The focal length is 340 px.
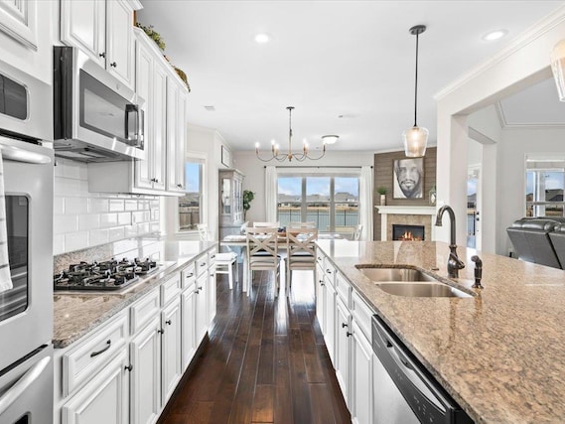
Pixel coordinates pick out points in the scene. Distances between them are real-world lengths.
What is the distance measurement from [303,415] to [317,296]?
158cm

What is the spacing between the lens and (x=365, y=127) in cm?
609

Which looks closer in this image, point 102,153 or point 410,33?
point 102,153

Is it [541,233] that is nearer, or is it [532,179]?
[541,233]

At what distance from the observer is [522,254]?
472 cm

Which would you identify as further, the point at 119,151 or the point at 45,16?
the point at 119,151

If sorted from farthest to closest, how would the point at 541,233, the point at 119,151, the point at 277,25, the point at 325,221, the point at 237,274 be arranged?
1. the point at 325,221
2. the point at 237,274
3. the point at 541,233
4. the point at 277,25
5. the point at 119,151

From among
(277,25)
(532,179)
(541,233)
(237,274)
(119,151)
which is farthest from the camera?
(532,179)

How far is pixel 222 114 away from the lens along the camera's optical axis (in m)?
5.16

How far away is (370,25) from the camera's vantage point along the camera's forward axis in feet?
8.84

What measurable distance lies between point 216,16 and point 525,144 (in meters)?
6.18

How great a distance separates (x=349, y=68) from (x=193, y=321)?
2.82 m

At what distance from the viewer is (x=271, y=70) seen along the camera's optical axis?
352 cm

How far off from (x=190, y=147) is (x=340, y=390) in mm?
4808

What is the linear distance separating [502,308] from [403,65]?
2898mm

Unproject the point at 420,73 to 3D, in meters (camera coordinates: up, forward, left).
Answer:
(1.48, 3.73, -1.48)

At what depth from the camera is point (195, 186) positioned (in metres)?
6.02

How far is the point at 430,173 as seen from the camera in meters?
8.02

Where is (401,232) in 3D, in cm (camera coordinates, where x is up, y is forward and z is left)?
(-49, 820, -281)

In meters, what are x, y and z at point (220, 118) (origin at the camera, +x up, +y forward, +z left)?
(1.47, 5.38, 0.98)

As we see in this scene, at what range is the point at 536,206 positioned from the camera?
680 centimetres

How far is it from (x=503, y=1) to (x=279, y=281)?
3974mm

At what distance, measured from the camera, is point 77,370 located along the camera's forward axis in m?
1.04
